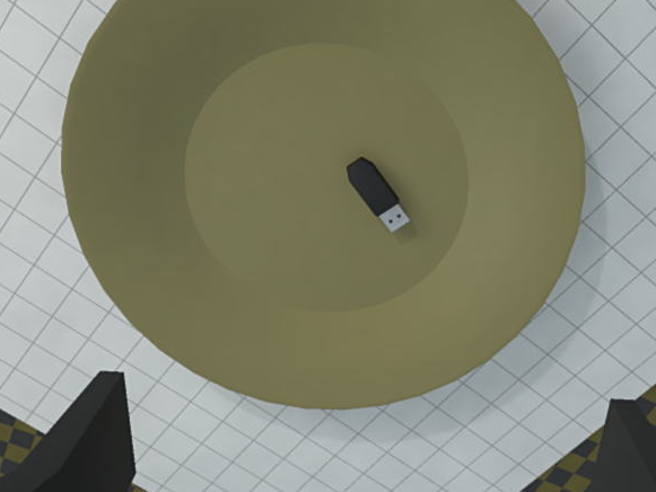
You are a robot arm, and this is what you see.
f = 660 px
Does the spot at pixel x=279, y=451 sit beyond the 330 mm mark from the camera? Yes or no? Yes.
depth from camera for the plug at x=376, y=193 Somewhere near 335 mm.
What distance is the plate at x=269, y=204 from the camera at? I'd say 351 mm.
